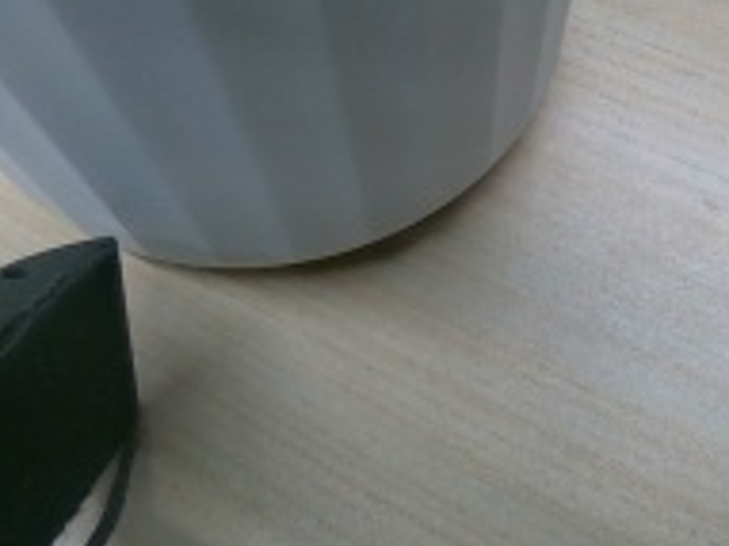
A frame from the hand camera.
Estimate the camera's range to point (x=448, y=139). Report lengths in meters. 0.088
I want to know how far point (x=353, y=292) is from the camera. Report lengths in meters. 0.106
Is point (x=280, y=43) more in the foreground than point (x=185, y=540)? Yep
From point (x=276, y=410), how far is point (x=353, y=292) in meters? 0.017
